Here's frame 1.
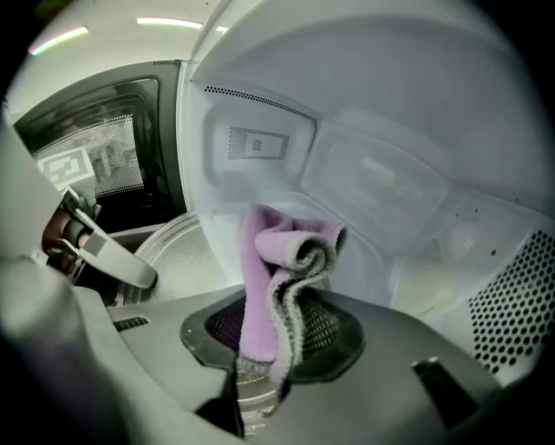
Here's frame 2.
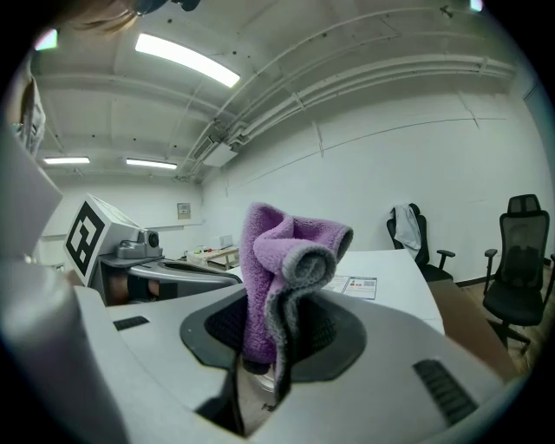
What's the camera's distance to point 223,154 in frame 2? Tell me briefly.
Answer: 275.5 cm from the camera.
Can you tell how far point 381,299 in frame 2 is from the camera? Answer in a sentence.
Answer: It's 12.4 cm away.
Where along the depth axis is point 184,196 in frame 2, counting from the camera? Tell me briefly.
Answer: Maybe 405.5 cm.
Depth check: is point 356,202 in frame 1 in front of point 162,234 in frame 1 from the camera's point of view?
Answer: no
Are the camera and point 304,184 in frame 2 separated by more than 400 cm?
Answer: no
